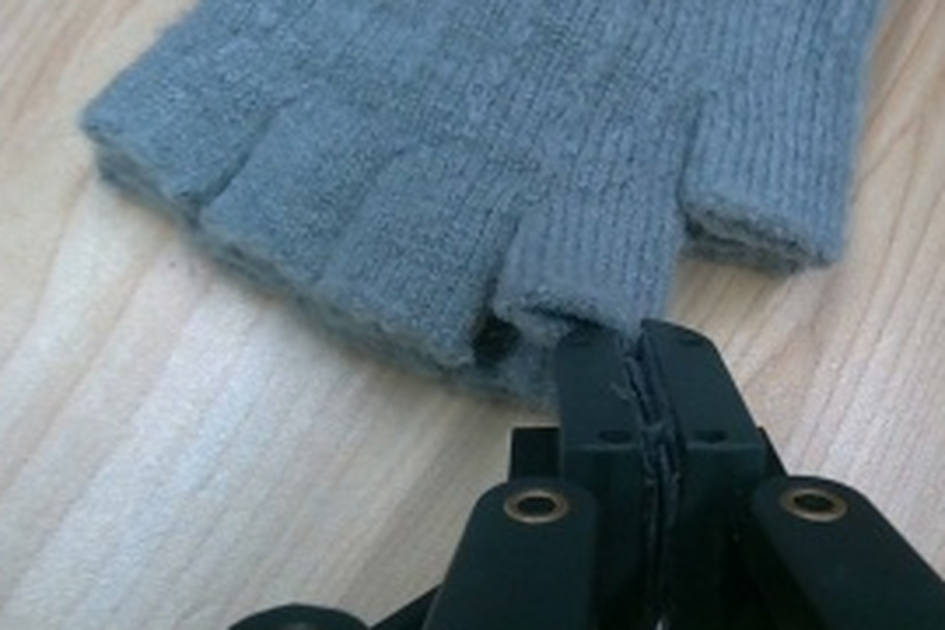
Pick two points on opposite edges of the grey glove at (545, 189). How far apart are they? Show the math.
Actual size ≈ 11.9 cm
Opposite edges: (127, 189), (848, 189)
Size in pixels = 848 - 127 = 721 px
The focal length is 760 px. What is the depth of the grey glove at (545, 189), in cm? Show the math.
Distance = focal length * actual size / size in pixels = 760 * 11.9 / 721 = 12.5 cm
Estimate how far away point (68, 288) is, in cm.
12.2
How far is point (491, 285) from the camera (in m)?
0.100
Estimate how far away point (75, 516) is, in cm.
11.2
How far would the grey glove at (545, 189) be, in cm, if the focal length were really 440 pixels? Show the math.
Distance = focal length * actual size / size in pixels = 440 * 11.9 / 721 = 7.3 cm
